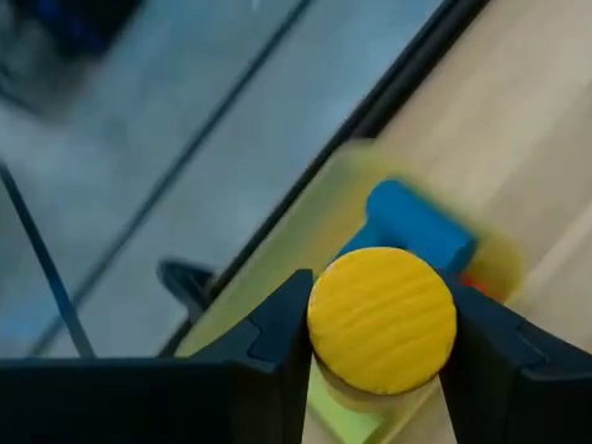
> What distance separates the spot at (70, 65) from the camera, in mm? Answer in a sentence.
The distance from the camera to the spot at (70, 65) is 2392 mm.
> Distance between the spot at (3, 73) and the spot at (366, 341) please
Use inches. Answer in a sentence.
Taking depth into account, the spot at (3, 73) and the spot at (366, 341) are 120.0 in apart.
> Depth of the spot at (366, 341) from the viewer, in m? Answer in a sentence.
The spot at (366, 341) lies at roughly 0.073 m from the camera.
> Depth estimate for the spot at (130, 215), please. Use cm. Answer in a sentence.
The estimated depth of the spot at (130, 215) from the camera is 169.1 cm.
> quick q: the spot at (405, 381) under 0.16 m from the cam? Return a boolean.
true
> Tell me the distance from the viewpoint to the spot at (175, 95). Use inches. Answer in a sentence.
From the lens, the spot at (175, 95) is about 70.5 in away.
